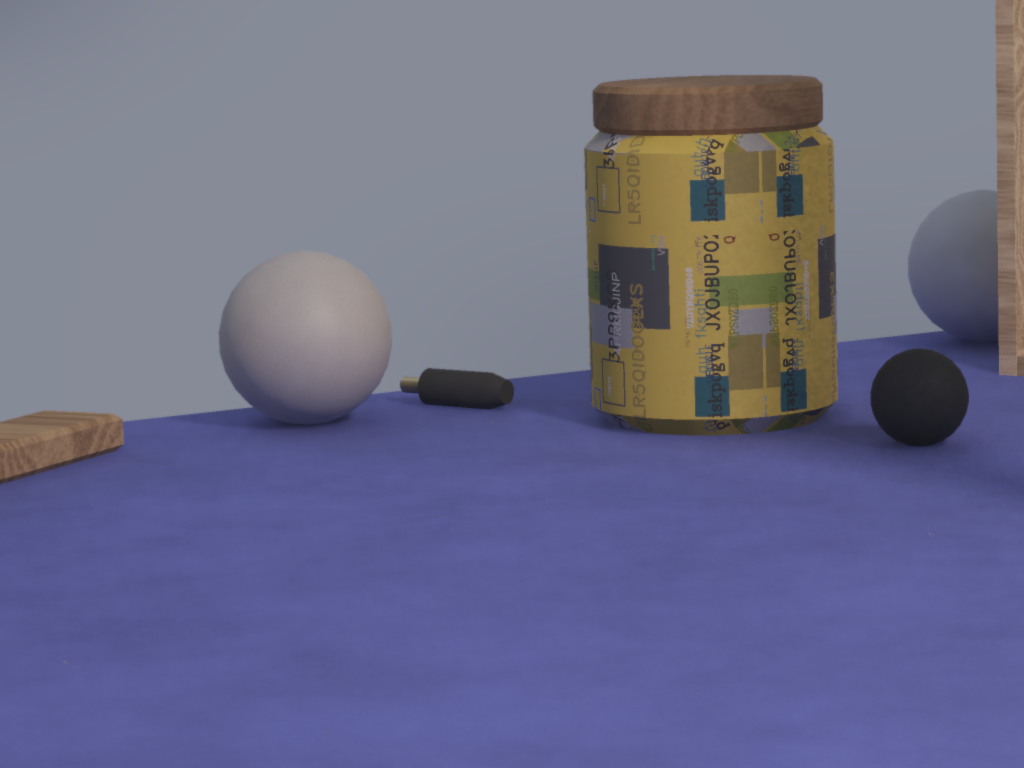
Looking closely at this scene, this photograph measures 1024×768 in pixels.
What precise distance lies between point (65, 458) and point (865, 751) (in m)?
0.41

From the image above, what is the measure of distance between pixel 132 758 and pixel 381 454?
0.35 m

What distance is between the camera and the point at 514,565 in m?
0.80

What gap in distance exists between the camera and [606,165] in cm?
99.0

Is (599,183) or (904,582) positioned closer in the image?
(904,582)

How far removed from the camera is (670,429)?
39.02 inches

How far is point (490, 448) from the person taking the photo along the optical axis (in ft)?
3.21

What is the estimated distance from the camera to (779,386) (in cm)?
98.6

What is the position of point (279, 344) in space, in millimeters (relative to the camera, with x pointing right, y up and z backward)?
(-74, 13, -1008)

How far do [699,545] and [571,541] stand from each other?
0.114ft

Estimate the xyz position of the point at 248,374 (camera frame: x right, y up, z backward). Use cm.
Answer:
(-8.5, 0.3, -101.6)

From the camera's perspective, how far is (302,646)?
28.25 inches

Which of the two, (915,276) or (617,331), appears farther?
(915,276)

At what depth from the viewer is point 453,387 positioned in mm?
1057

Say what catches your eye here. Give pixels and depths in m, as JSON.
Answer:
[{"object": "plug", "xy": [460, 388], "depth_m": 1.056}]

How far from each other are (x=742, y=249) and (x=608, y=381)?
0.207 ft

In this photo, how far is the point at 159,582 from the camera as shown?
0.79 m

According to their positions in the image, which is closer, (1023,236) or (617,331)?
(617,331)
